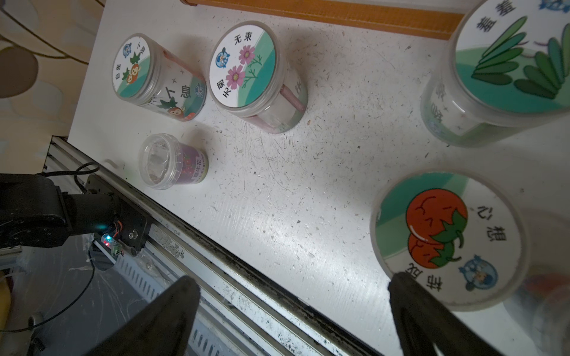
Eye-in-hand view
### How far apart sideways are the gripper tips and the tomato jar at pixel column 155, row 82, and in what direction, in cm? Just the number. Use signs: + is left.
+17.3

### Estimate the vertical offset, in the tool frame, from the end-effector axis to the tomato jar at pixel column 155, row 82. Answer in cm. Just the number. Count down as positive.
-7.3

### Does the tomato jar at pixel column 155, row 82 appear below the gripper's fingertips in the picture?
no

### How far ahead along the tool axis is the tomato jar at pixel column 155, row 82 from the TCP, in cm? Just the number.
21.1

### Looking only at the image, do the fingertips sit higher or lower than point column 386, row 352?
higher

